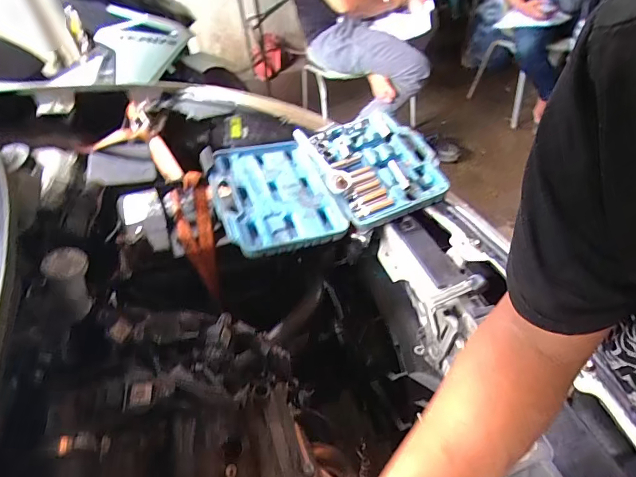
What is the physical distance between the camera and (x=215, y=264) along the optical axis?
74.9 cm

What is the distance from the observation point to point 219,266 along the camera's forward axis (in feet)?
2.493

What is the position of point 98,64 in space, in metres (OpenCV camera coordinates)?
(-0.827, -0.655, 1.546)

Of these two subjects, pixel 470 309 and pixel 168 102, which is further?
pixel 168 102

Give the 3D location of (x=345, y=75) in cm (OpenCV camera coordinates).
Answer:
(14.4, -85.8, 216.8)

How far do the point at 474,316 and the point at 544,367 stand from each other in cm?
22.0

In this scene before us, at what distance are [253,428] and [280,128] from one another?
61.0 cm

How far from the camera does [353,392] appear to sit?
3.118 ft

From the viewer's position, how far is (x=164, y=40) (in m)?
1.637

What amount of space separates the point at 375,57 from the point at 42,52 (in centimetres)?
174.6

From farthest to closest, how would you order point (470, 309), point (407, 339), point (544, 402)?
point (407, 339), point (470, 309), point (544, 402)

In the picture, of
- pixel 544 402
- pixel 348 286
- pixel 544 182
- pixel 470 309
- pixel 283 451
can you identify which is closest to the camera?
pixel 544 182

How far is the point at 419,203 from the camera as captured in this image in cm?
68.6

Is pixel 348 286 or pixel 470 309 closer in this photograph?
pixel 470 309

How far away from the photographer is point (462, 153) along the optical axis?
85.53 inches

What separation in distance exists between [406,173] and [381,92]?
1.391 metres

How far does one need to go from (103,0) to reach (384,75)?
1202 millimetres

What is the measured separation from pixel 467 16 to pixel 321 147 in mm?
2263

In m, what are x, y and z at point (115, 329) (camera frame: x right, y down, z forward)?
(-0.245, 0.110, 0.496)

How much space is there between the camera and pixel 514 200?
2081mm

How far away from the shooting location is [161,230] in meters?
0.705

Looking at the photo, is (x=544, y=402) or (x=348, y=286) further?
(x=348, y=286)

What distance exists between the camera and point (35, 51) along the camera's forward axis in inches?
84.14
